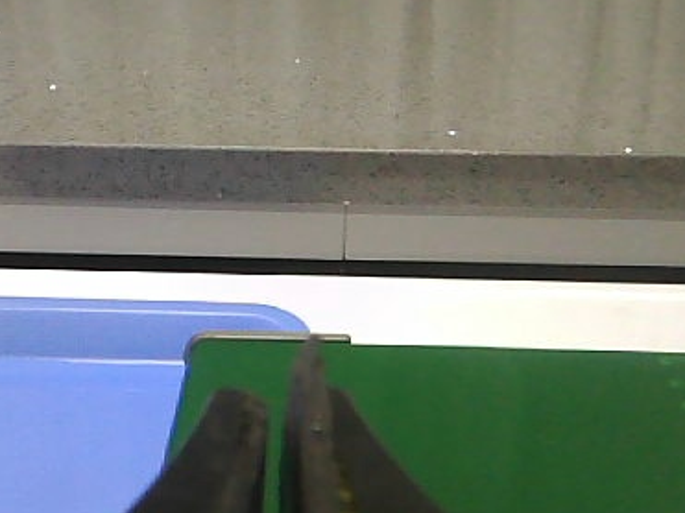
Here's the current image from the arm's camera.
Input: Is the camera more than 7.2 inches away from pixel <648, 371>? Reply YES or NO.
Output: YES
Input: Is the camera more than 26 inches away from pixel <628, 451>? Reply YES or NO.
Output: NO
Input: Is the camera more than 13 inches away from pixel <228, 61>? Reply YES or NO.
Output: YES
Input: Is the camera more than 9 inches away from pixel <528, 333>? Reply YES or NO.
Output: YES
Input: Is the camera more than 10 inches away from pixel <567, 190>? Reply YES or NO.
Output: YES
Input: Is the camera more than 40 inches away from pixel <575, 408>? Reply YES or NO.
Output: NO
